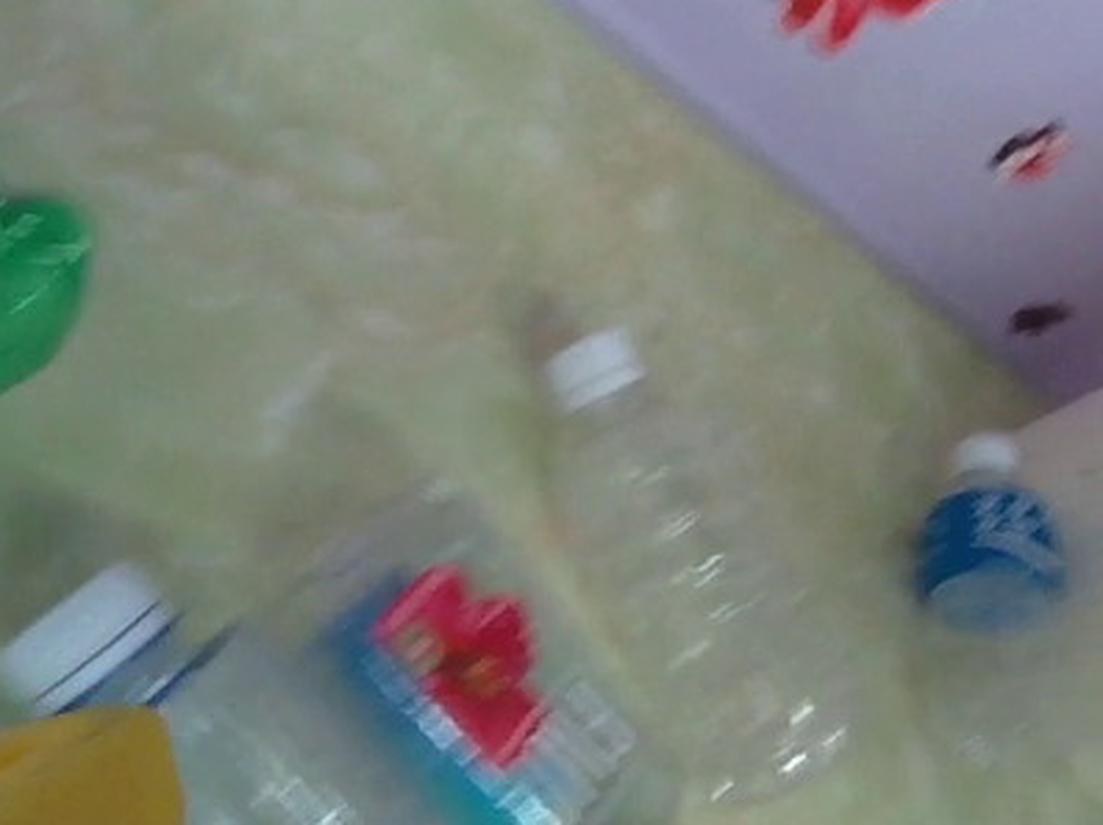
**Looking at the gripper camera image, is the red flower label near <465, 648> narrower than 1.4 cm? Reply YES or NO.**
NO.

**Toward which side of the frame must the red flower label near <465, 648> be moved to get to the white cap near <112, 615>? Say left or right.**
left

